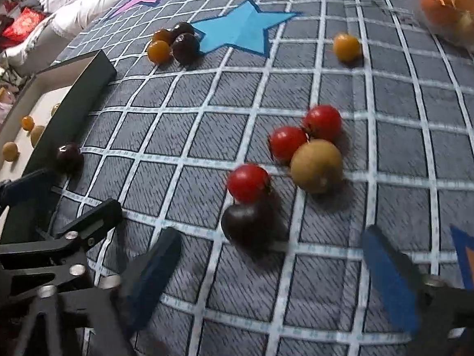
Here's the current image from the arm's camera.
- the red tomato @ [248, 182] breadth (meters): 0.02
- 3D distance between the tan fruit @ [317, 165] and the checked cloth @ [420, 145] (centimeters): 7
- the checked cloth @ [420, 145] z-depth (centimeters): 14
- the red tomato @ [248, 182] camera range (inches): 5
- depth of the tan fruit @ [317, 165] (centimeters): 12
